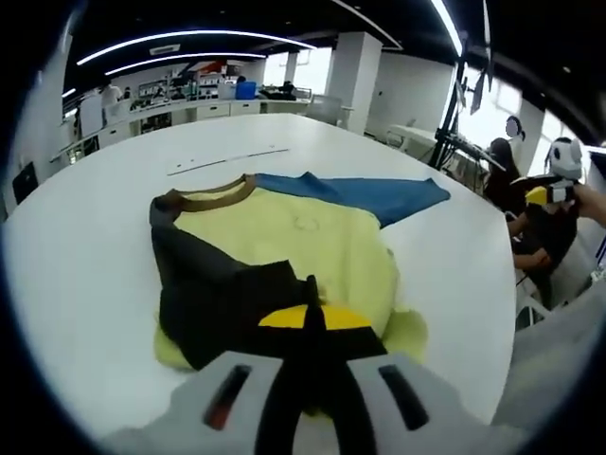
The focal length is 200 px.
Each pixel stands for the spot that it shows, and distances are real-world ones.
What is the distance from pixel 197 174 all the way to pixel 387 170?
1.387ft

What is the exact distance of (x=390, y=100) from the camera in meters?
3.95

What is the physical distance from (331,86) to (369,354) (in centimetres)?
479.6

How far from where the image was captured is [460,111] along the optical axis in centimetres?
53.5

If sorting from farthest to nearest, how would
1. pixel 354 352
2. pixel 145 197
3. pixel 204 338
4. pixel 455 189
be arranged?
pixel 455 189, pixel 145 197, pixel 204 338, pixel 354 352

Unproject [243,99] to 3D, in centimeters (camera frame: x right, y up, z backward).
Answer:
(-85.2, 153.9, -204.5)

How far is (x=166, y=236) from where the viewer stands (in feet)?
0.49

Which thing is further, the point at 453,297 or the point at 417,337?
the point at 453,297

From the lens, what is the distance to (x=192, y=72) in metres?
3.43

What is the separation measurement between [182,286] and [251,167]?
0.915 ft

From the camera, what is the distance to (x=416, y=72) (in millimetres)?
3197

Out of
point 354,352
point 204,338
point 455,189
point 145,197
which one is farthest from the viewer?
point 455,189

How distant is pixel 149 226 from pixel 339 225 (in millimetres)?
241

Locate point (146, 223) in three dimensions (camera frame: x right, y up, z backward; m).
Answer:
(-0.214, -0.001, -0.192)

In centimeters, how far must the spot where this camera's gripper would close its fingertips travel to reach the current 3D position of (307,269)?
5.4

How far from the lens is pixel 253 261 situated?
0.17m

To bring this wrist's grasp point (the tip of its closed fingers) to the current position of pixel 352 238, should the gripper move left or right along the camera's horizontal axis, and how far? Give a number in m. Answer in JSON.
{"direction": "right", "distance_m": 0.045}

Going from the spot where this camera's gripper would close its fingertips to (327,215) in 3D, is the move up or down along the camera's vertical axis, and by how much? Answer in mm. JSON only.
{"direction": "up", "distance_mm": 59}

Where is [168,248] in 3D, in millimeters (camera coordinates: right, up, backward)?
(-128, -23, -143)

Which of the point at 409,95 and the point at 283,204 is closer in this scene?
the point at 283,204

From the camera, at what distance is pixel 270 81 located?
5367mm

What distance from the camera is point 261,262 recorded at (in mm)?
174

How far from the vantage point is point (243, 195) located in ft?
0.85

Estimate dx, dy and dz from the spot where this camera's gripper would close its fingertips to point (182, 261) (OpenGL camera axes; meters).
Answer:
(-0.104, 0.019, -0.012)

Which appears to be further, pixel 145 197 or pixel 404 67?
pixel 404 67

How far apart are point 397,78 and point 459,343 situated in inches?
210.17

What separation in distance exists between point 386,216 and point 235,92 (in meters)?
2.67
